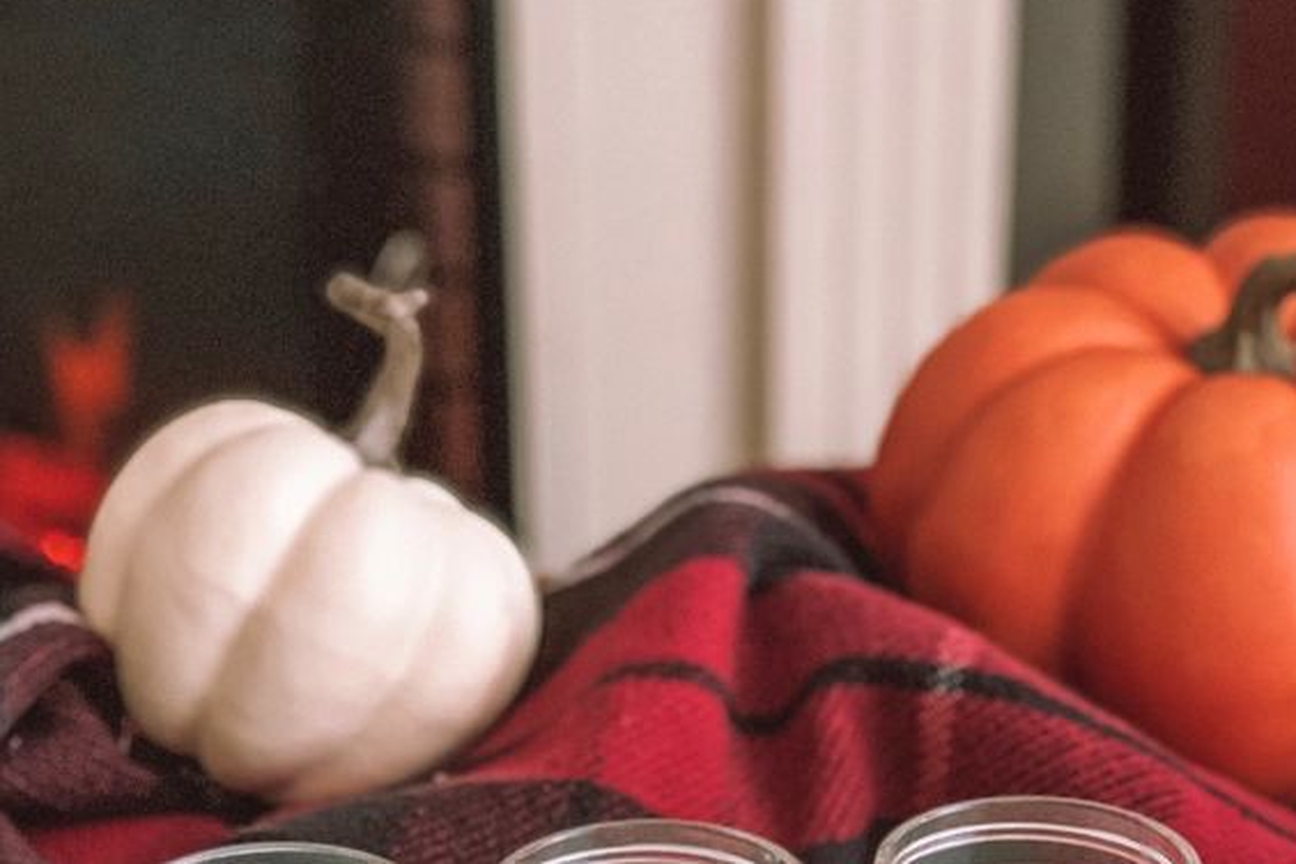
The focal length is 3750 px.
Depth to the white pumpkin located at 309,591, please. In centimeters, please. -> 86.2
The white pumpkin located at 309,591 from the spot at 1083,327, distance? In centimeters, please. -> 20.9
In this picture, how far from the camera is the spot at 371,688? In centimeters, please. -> 87.6
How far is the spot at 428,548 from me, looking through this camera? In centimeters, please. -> 88.1
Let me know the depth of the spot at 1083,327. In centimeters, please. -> 92.5
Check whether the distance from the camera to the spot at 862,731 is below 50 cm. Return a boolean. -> false
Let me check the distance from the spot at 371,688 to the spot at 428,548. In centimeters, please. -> 3.6
